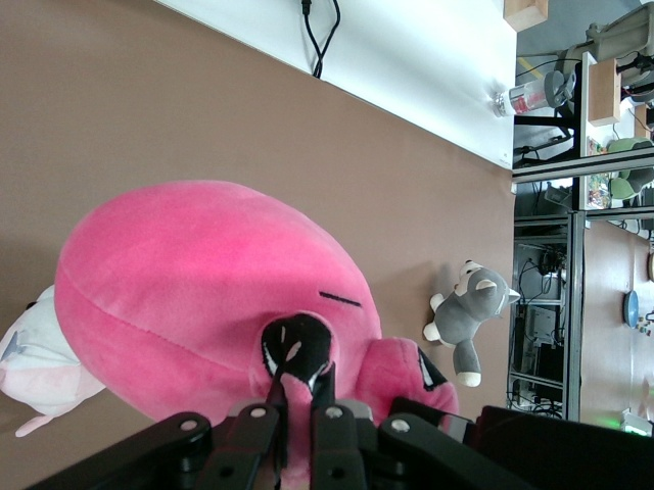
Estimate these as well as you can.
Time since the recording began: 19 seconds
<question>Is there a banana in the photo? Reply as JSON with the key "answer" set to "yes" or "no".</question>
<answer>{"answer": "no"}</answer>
<question>How much extra distance from the camera does the spot at 325,212 have compared with the toy at 204,276 (centimetres)?</question>
<answer>55.2</answer>
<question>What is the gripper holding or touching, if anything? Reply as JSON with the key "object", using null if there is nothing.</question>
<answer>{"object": "pink plush toy"}</answer>
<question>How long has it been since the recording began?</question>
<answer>It has been 19 seconds since the recording began.</answer>
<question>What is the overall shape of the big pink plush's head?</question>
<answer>Rounded, like an egg</answer>
